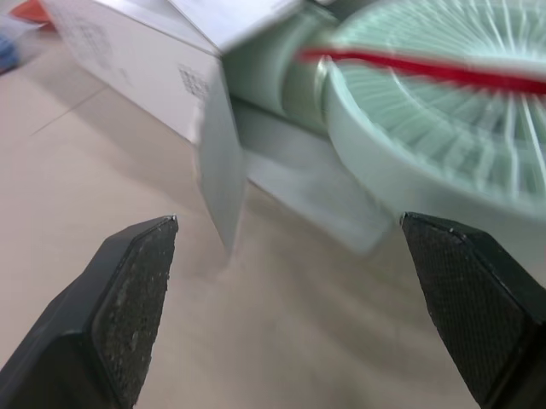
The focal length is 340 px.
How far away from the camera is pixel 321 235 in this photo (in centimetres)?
17.3

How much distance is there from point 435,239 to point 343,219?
9.4 centimetres

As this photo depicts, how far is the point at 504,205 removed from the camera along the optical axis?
0.083 meters

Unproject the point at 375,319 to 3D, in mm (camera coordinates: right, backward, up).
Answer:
(42, -140, -48)

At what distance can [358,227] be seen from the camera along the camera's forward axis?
0.172 m

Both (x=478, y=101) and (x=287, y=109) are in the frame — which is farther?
(x=287, y=109)

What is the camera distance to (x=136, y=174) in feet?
0.743

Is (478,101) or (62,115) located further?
(62,115)

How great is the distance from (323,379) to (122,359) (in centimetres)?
9.1

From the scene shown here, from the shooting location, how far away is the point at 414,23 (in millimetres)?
136

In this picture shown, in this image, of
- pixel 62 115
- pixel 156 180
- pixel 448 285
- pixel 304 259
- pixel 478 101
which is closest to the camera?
pixel 448 285

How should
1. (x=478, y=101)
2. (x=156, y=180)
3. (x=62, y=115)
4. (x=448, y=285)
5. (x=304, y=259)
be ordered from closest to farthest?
(x=448, y=285)
(x=478, y=101)
(x=304, y=259)
(x=156, y=180)
(x=62, y=115)

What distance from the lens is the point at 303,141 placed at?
217 mm

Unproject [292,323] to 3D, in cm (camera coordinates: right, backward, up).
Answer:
(0.7, -14.6, -5.2)

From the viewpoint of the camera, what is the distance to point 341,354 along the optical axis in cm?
13.4

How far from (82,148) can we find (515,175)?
27.5 cm

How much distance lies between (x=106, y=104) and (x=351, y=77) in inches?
9.82

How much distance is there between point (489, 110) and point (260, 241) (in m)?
0.115

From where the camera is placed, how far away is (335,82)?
11.9 cm

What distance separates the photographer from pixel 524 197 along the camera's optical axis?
8.5 centimetres

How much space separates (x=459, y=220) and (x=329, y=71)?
0.070 meters

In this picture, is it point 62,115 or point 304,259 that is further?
point 62,115

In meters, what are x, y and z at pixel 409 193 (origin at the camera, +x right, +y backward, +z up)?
(0.042, -0.104, 0.003)
